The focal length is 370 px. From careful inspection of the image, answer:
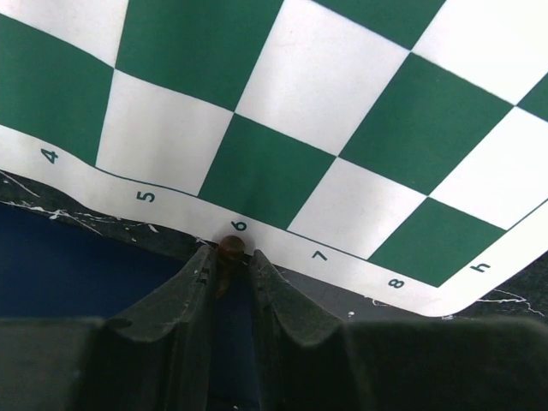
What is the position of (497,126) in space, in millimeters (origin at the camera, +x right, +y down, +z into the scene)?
(68, -24, 119)

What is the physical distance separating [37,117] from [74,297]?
0.206 ft

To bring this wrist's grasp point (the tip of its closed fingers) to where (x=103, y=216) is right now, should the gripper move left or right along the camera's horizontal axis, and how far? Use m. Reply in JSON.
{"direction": "left", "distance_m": 0.051}

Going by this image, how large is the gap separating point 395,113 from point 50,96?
10.7 centimetres

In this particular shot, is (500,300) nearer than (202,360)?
No

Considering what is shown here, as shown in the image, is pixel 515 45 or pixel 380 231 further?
pixel 380 231

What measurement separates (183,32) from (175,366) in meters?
0.09

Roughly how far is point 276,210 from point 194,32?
0.221 feet

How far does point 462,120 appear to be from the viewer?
0.12 metres

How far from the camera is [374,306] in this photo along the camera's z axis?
0.18m

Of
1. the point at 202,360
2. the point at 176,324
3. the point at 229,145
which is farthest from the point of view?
the point at 229,145

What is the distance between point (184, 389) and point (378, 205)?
0.10 meters

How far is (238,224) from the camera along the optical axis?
0.14m

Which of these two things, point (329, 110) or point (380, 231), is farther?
point (380, 231)

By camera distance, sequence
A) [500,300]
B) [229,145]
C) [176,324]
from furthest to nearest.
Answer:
[500,300] > [229,145] > [176,324]

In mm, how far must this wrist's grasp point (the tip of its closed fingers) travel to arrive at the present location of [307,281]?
40

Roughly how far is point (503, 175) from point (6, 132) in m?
0.17

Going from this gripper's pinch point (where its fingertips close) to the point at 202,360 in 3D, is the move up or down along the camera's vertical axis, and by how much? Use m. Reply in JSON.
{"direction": "down", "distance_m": 0.022}

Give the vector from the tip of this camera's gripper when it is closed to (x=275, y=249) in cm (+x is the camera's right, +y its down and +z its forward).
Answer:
(1.8, -0.1, 0.5)

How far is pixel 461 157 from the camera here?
0.13m

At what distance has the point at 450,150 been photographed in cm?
12.4

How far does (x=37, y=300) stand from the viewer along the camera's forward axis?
118 millimetres

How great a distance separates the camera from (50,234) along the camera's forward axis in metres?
0.14

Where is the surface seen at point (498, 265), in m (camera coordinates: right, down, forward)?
(0.091, 0.024, 0.158)

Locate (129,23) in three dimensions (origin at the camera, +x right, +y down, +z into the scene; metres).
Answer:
(-0.039, -0.050, 0.097)

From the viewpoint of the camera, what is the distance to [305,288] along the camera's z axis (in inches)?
6.70

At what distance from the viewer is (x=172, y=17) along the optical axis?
0.10 metres
